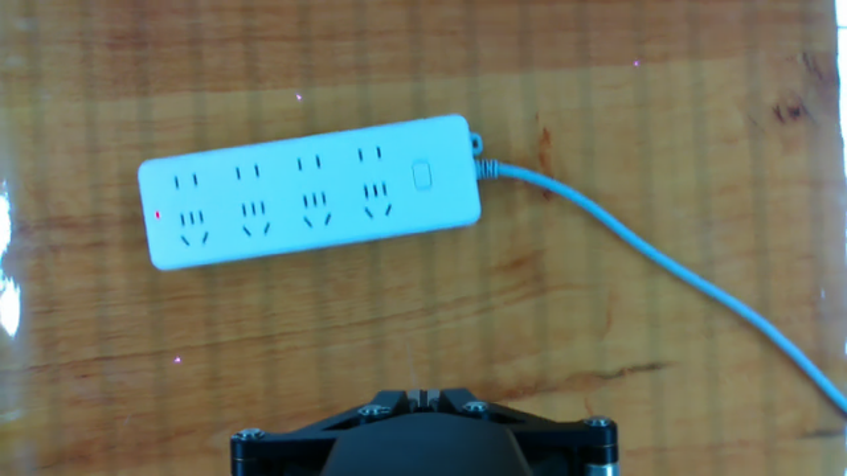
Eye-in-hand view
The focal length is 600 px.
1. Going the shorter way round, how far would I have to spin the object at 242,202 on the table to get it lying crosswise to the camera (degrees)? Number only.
9
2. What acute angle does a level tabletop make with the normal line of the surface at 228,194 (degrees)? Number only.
90
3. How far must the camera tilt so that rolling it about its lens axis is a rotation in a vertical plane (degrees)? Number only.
89
